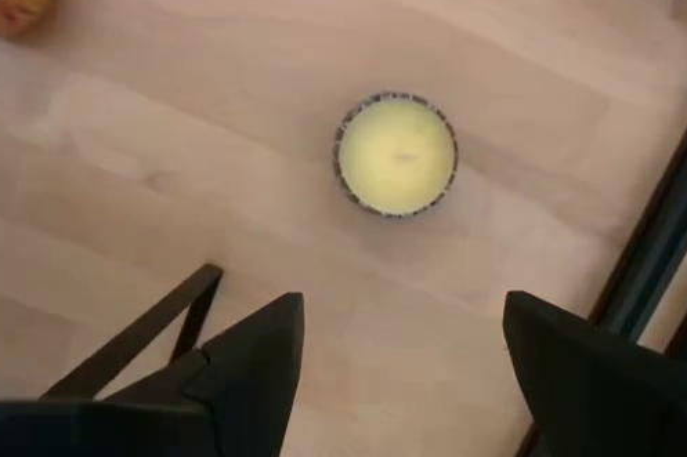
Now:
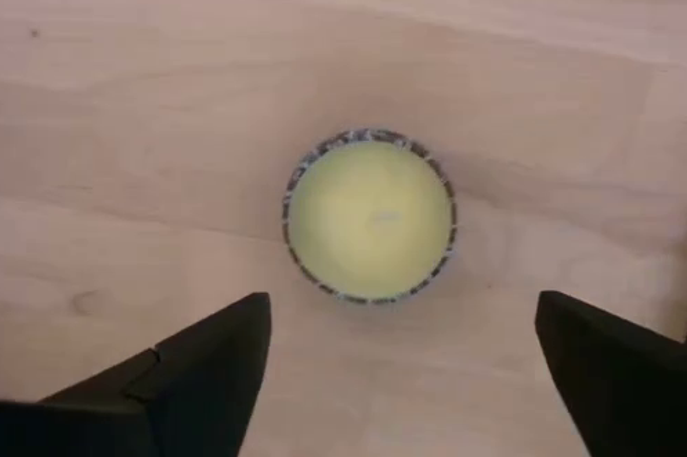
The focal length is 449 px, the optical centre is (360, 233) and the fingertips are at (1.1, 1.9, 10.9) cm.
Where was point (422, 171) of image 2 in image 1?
[440, 130]
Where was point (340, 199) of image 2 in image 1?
[379, 135]
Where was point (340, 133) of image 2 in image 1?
[390, 91]
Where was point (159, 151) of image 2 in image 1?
[242, 77]
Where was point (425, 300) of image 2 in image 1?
[415, 231]
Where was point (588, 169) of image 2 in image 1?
[552, 163]
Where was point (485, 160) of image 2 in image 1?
[483, 139]
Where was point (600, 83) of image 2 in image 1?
[571, 103]
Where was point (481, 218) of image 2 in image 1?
[470, 181]
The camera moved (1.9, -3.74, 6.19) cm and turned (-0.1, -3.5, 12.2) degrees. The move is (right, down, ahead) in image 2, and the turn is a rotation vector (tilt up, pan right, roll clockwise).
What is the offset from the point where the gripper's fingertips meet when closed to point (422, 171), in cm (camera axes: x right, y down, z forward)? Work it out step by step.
In image 1: (440, 130)
Lens distortion: small
With the camera's turn undone = (440, 130) rotated by (0.1, 3.5, -12.2) degrees = (444, 110)
Parallax in y = 110 - 171 = -61 px
Pixels from centre = 110 - 233 = -123 px
Depth = (focal length * move down - pixels from centre * move ahead) / parallax = (449 * (-3.74) - (-123) * 6.19) / (-61) = (-1679.26 - (-761.37)) / (-61) = -917.89 / (-61) = 15.0 cm
Right of the camera = (x - centre x) * depth / focal length = (422 - 360) * 15.0 / 449 = 2.1 cm
Down from the camera = (y - centre y) * depth / focal length = (171 - 233) * 15.0 / 449 = -2.1 cm
Offset = (right, down, depth) - fingertips = (2.1, -2.1, 15.0) - (1.1, 1.9, 10.9) = (1.0, -4.0, 4.1) cm
Would closing now pinch that exact spot? no
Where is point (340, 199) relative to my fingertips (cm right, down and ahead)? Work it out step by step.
In image 1: (379, 135)
Lens distortion: small
With the camera's turn undone = (379, 135) rotated by (0.1, 3.5, -12.2) degrees = (385, 129)
Parallax in y = 129 - 199 = -70 px
Pixels from centre = 129 - 233 = -104 px
Depth = (focal length * move down - pixels from centre * move ahead) / parallax = (449 * (-3.74) - (-104) * 6.19) / (-70) = (-1679.26 - (-643.76)) / (-70) = -1035.5 / (-70) = 14.8 cm
Right of the camera = (x - centre x) * depth / focal length = (340 - 360) * 14.8 / 449 = -0.7 cm
Down from the camera = (y - centre y) * depth / focal length = (199 - 233) * 14.8 / 449 = -1.1 cm
Offset = (right, down, depth) - fingertips = (-0.7, -1.1, 14.8) - (1.1, 1.9, 10.9) = (-1.8, -3.0, 3.9) cm
Would closing now pinch that exact spot? no
